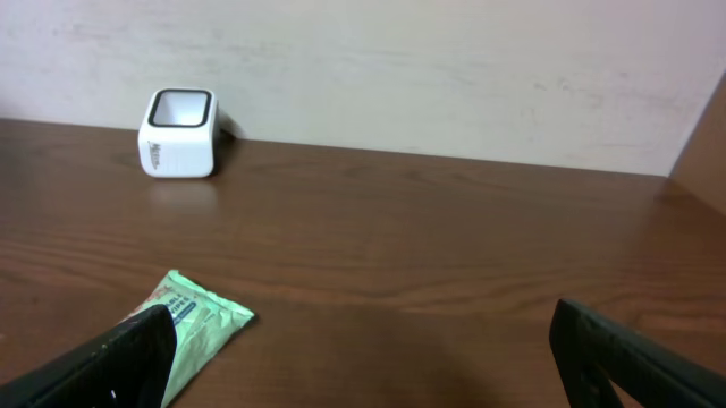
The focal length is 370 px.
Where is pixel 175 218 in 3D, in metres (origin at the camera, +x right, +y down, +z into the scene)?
(-0.204, 0.017, 0.406)

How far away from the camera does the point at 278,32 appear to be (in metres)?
0.528

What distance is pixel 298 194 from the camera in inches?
18.54

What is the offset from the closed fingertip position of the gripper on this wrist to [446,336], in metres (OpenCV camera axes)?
(0.070, 0.073, 0.202)

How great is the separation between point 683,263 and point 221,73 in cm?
65.0

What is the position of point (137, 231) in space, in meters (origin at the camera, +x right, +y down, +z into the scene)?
(-0.230, 0.030, 0.379)

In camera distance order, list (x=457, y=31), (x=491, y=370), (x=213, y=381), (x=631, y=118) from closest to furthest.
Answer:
1. (x=213, y=381)
2. (x=491, y=370)
3. (x=457, y=31)
4. (x=631, y=118)

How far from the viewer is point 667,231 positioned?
46.7 cm

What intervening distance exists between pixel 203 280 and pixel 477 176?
40.7 cm

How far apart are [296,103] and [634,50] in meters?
0.509

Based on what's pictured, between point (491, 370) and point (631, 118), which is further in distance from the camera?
point (631, 118)

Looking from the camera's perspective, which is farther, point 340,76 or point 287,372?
point 340,76

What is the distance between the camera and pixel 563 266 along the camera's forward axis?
0.386 metres

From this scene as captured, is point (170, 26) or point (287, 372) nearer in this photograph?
point (287, 372)

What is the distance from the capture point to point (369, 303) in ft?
1.052

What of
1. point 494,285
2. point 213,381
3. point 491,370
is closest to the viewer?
point 213,381

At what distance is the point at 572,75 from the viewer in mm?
552

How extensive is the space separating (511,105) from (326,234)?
37.4cm

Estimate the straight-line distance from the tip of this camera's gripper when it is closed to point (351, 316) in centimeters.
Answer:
22.0

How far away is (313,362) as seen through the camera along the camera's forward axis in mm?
267

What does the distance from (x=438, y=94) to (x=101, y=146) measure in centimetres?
51.1

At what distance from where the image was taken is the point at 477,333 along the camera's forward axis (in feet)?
0.985

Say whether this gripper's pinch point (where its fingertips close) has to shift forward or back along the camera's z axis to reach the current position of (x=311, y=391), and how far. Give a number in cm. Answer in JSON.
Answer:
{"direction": "forward", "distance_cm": 15.3}

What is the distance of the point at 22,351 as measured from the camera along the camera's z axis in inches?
10.07

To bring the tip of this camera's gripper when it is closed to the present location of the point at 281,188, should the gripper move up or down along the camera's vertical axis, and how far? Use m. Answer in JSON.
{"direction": "up", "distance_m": 0.053}

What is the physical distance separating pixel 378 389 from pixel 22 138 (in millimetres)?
628

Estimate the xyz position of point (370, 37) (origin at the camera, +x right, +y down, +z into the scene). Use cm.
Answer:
(1.5, -23.8, 53.0)
